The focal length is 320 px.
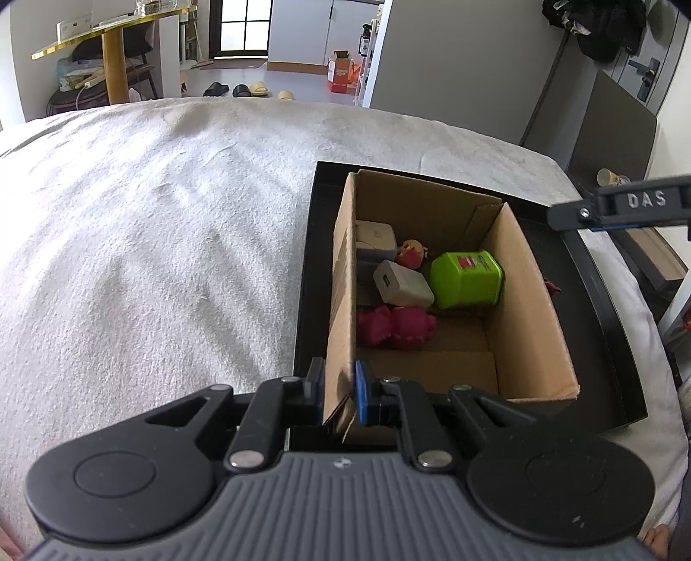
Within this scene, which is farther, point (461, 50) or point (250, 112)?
point (461, 50)

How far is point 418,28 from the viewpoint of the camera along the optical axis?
1.106 meters

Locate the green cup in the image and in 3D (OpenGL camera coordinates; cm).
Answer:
(467, 279), at (10.7, 0.8, -25.8)

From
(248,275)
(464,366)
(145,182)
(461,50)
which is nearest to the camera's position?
(464,366)

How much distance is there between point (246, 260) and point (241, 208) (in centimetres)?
9.2

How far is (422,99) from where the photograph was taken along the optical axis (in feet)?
4.651

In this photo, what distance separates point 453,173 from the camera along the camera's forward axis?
1.708ft

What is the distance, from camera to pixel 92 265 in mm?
282

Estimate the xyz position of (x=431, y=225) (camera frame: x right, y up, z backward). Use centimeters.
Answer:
(8.7, 6.2, -29.9)

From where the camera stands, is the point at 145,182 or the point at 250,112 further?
the point at 250,112

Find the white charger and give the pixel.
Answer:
[402, 284]

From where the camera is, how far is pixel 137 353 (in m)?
0.238

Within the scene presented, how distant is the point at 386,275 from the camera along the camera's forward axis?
0.266 meters

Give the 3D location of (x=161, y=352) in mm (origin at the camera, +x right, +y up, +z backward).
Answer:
(-155, -55, -242)

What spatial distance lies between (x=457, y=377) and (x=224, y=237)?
0.271m

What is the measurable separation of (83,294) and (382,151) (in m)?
0.503

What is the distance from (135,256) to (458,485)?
358 mm

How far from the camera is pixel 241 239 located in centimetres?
33.0

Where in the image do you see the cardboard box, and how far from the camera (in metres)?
(536, 302), 0.217 metres

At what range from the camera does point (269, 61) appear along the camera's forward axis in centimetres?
220.8
